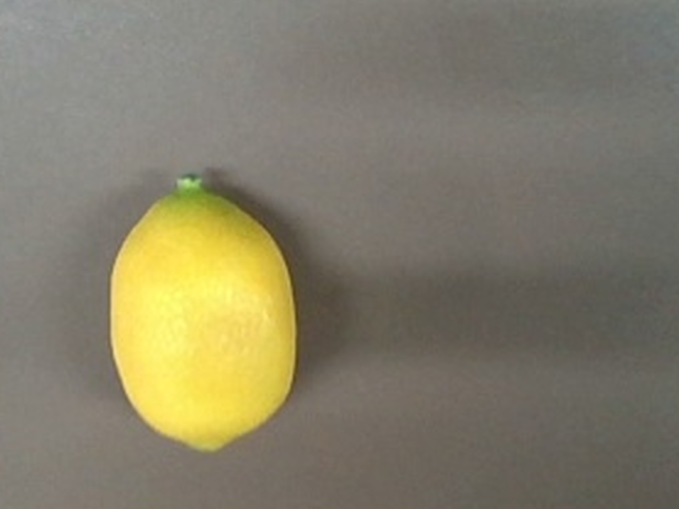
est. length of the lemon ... 88 mm
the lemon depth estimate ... 301 mm
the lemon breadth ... 60 mm
